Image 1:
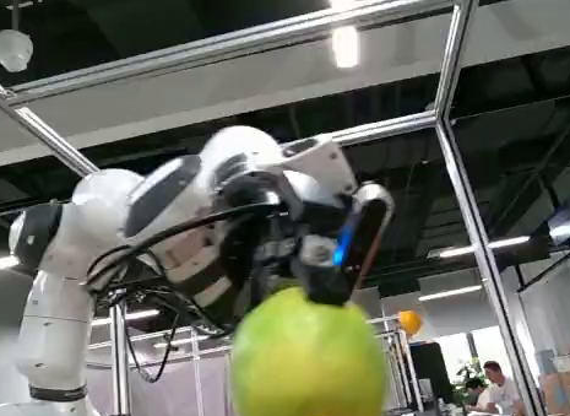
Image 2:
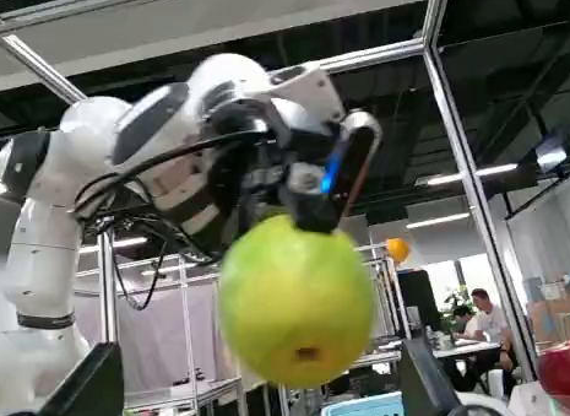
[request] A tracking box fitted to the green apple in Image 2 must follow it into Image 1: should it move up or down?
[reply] down
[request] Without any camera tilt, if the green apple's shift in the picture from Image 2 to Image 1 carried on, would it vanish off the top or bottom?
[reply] bottom
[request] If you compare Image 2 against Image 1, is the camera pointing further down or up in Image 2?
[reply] down
